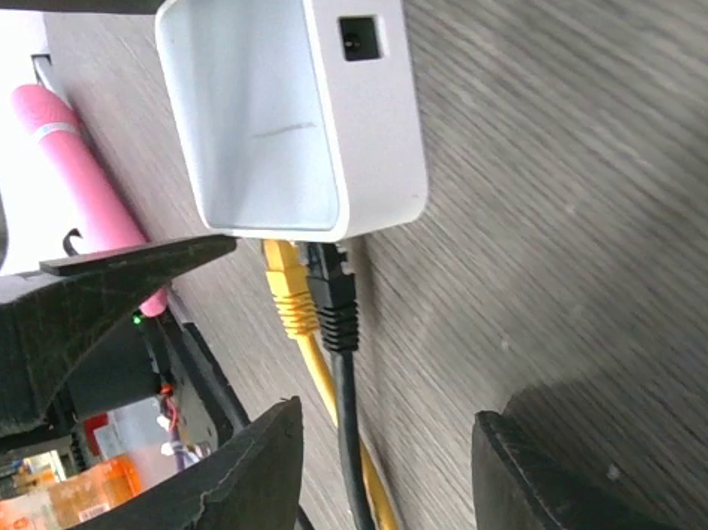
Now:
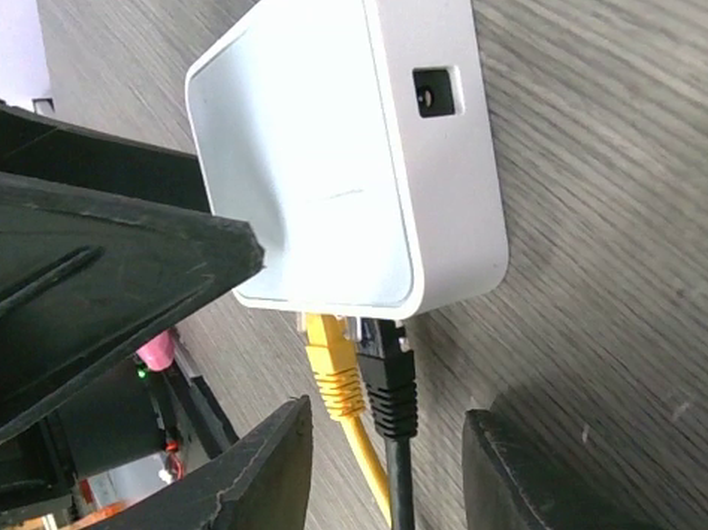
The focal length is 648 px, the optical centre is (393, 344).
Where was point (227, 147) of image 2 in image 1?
[191, 84]
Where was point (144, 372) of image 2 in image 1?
[139, 318]
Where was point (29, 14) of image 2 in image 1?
out of view
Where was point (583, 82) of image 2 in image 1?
[480, 25]
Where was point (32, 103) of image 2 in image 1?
[32, 59]
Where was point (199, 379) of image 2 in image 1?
[190, 325]
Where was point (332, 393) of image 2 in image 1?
[289, 313]
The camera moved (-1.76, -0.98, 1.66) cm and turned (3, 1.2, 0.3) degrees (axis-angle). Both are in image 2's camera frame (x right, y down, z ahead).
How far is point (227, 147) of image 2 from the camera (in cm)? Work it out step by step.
Match in image 1: (191, 84)
Lens distortion: small
With the camera's turn undone = (191, 84) rotated by (-3, -1.2, -0.3) degrees = (179, 122)
Parallax in x = 179 - 227 = -48 px
Pixels from centre = 179 - 393 = -214 px
Depth = (focal length · move right - pixels from centre · move ahead) / parallax = (648 · (-1.76) - (-214) · 1.66) / (-48) = (-1140.48 - (-355.24)) / (-48) = -785.24 / (-48) = 16.4 cm
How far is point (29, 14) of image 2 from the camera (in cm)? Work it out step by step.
Match in image 1: out of view, so can't triangulate
Depth by eye ≈ 49.5 cm
